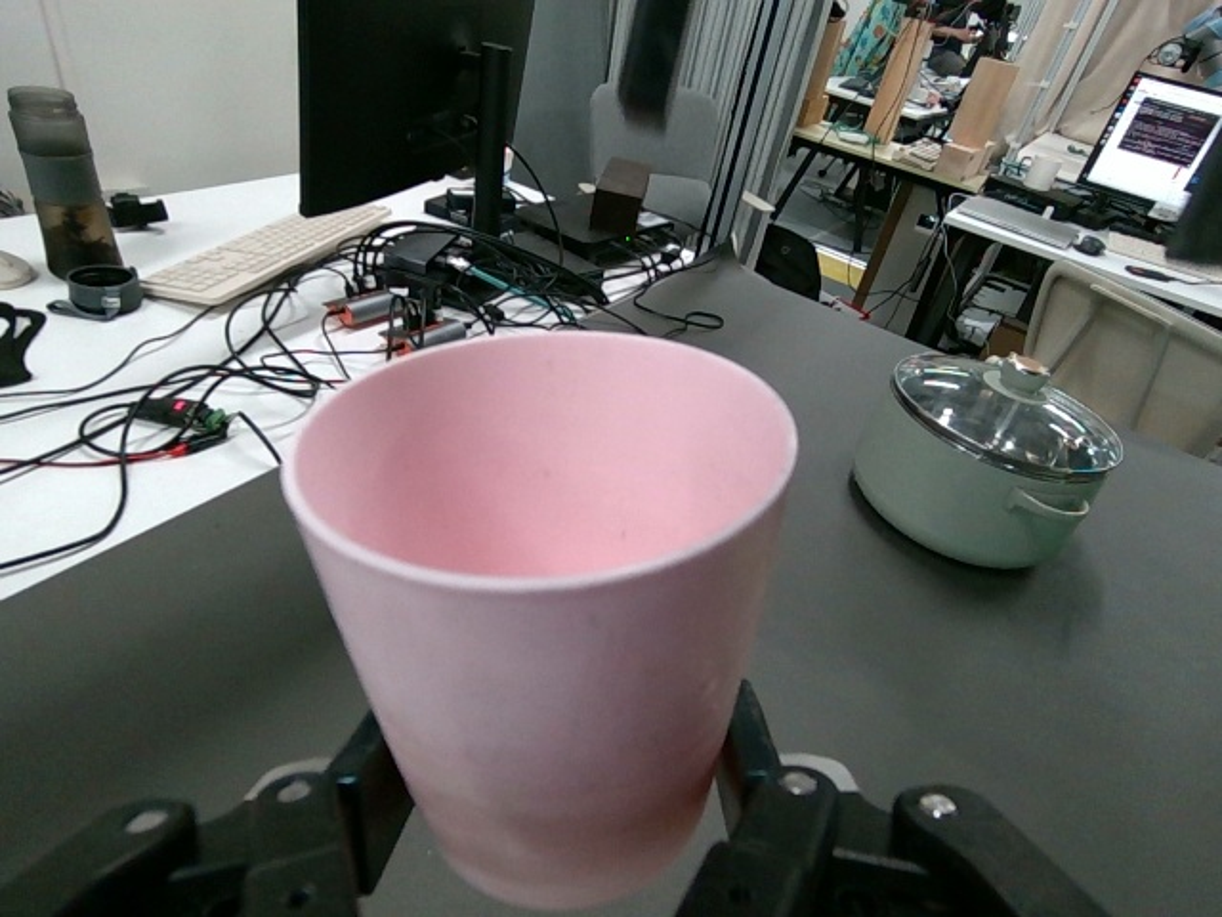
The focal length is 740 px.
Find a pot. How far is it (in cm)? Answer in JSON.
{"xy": [978, 459], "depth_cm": 69.9}
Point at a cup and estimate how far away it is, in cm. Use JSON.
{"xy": [537, 514], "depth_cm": 14.9}
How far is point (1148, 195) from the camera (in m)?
2.167
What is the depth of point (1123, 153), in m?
2.157
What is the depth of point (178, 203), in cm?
117.1
